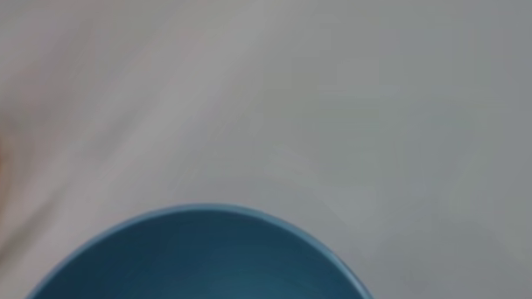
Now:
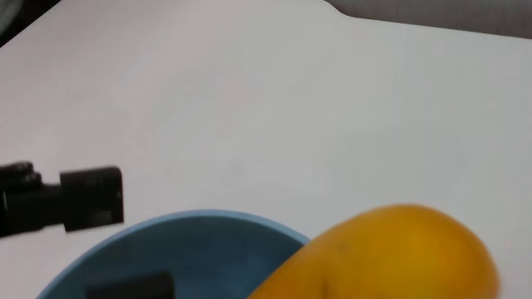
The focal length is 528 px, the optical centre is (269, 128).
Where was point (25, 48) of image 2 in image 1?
out of view
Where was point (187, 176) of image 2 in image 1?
[100, 88]
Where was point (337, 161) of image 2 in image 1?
[253, 65]
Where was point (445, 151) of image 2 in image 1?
[361, 50]
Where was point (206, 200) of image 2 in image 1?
[118, 109]
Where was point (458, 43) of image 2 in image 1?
out of view
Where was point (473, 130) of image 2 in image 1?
[390, 29]
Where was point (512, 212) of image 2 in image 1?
[419, 101]
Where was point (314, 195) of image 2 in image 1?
[227, 98]
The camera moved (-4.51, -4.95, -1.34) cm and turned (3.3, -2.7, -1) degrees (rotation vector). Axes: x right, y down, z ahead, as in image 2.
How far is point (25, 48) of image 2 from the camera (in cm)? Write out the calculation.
In image 1: out of view, so can't triangulate
Depth by eye ≈ 71.1 cm
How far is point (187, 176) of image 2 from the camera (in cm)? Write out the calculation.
In image 1: (100, 88)
Lens distortion: small
Corrected for the turn = (100, 88) rotated by (-3.3, 2.7, 1) degrees = (128, 116)
Disparity in y = 116 − 176 = -60 px
Pixels from centre = 116 − 128 = -12 px
Depth = (focal length × move down − pixels from centre × move ahead) / disparity = (528 × (-4.95) − (-12) × (-1.34)) / (-60) = (-2613.6 − 16.08) / (-60) = -2629.68 / (-60) = 43.8 cm
